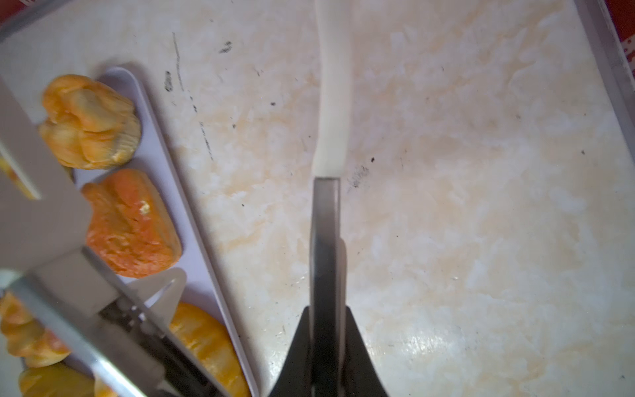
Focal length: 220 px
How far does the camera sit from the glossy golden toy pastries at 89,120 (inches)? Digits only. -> 8.0
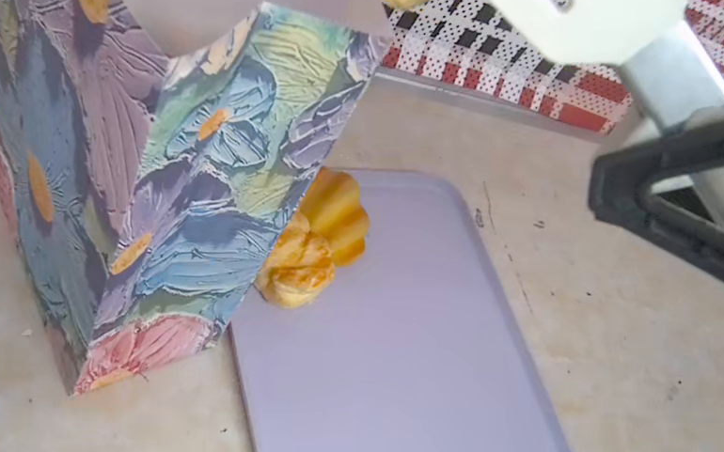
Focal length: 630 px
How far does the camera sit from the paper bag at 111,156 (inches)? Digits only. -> 9.4
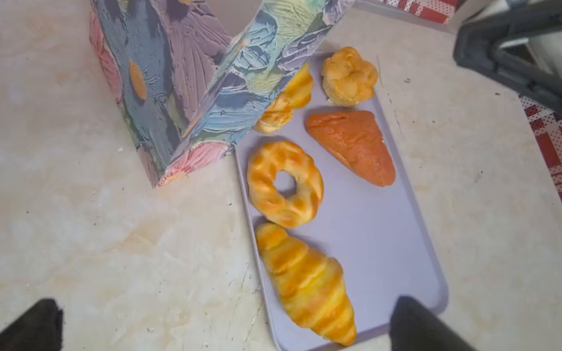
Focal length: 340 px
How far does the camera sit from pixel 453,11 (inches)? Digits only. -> 30.5
